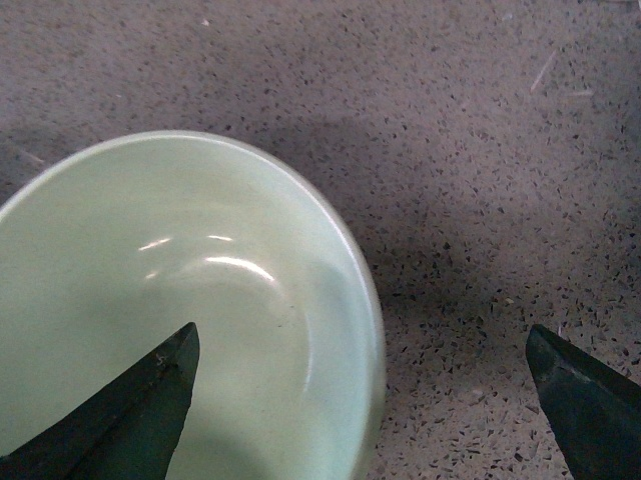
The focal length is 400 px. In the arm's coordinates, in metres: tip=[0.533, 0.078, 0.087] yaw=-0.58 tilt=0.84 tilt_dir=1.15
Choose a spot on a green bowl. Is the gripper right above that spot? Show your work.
Green bowl: at (290, 277)
Where the gripper would land: (352, 334)
Offset right in the picture ≈ -0.026 m
Offset up in the picture ≈ 0.023 m
Picture right, in the arm's axes = (cos(yaw), sin(yaw)) = (cos(-0.58), sin(-0.58)) = (0.836, -0.548)
Picture up, in the arm's axes = (-sin(yaw), cos(yaw)) = (0.548, 0.836)
Move = offset right · picture right + offset up · picture up = -0.026 · (0.836, -0.548) + 0.023 · (0.548, 0.836) = (-0.009, 0.033) m
Goal = tip + move = (0.533, 0.078) + (-0.009, 0.033) = (0.524, 0.111) m
Distance to move = √((-0.009)² + 0.033²) = 0.034 m
Lined up (within 0.02 m)? 0.034 ≥ 0.02, so no
